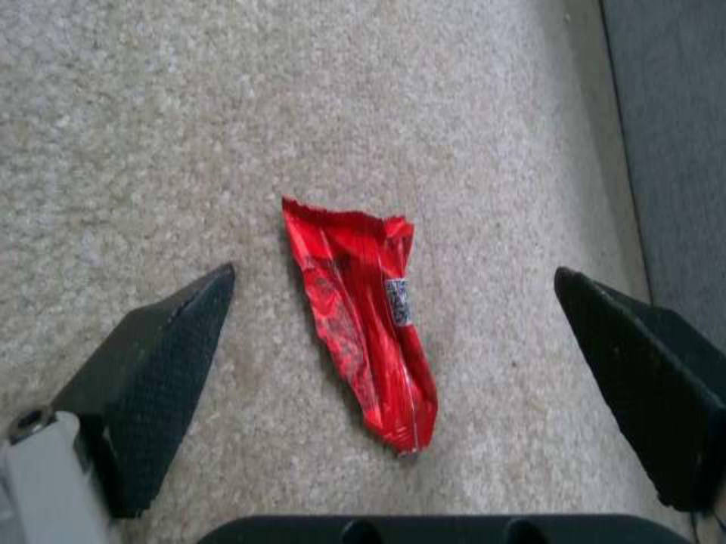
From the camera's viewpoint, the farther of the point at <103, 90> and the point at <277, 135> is the point at <277, 135>.
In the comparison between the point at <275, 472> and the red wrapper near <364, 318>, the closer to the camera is the point at <275, 472>.
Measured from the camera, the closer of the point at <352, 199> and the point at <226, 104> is the point at <226, 104>.
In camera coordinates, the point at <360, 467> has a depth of 0.153 meters.
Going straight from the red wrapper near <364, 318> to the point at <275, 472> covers 0.056 meters.
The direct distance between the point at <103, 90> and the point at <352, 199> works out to 0.105 meters.
